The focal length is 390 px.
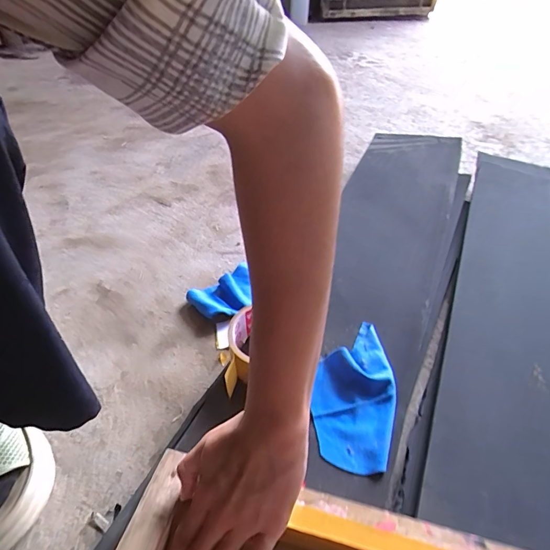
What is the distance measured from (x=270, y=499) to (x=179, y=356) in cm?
25.7

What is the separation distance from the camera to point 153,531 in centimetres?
28.6

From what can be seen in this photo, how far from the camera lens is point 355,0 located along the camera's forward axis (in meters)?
2.046

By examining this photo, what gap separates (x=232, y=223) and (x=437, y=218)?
0.353 metres

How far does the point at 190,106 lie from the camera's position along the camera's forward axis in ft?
0.548

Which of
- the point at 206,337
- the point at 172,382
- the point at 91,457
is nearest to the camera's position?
the point at 91,457

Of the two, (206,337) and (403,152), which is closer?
(206,337)

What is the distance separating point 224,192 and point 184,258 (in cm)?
20.0

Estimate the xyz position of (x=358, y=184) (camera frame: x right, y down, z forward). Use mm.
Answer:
(158, -172, 736)

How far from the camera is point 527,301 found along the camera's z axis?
20.77 inches

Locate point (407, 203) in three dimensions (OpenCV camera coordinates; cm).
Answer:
(23.8, -12.8, 69.5)

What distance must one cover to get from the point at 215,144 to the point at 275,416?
0.788 metres

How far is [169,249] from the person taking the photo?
642 millimetres

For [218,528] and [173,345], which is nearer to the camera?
[218,528]

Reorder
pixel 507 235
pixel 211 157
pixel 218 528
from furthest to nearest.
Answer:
pixel 211 157, pixel 507 235, pixel 218 528

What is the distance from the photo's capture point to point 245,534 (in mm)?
270

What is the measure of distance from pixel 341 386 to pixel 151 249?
15.42 inches

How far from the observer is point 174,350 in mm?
496

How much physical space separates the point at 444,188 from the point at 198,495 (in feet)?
2.051

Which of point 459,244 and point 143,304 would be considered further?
point 459,244

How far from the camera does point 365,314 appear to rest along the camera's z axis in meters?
0.484

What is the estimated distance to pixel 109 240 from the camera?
2.131 feet

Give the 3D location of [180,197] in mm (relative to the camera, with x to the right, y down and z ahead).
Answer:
(-184, -150, 753)
